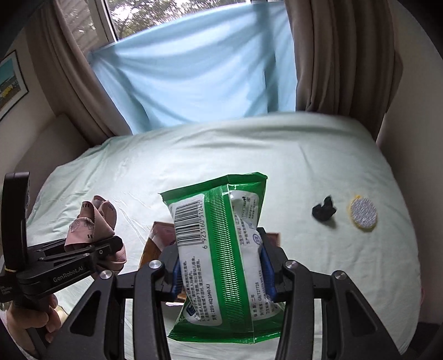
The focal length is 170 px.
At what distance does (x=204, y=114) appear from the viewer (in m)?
0.98

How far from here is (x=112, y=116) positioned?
90.0 centimetres

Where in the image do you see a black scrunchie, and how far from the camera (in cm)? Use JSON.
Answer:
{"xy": [324, 211], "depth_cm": 38.9}

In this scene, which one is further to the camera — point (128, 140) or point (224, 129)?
point (128, 140)

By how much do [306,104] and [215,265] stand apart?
2.656 feet

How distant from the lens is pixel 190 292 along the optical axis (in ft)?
0.23

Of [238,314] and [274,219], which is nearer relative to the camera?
[238,314]

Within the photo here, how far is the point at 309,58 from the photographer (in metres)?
0.46

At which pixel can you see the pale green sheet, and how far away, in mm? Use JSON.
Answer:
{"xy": [304, 155], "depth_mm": 546}

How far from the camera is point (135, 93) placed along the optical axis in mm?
886

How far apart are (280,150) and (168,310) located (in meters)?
0.62

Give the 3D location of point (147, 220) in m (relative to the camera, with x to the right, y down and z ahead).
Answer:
(-0.247, 0.109, 0.525)

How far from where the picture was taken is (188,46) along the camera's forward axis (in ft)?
2.09

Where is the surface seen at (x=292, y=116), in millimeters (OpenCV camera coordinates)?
(298, -300, 632)

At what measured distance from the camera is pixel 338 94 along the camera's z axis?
1.897 ft

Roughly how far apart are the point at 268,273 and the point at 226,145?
611 millimetres

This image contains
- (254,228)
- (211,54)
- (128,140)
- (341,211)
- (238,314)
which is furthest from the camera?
(128,140)

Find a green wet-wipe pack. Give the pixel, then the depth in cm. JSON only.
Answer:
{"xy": [221, 249], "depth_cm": 8.2}

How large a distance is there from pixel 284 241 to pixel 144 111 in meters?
1.13

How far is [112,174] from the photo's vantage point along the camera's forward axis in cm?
73.6
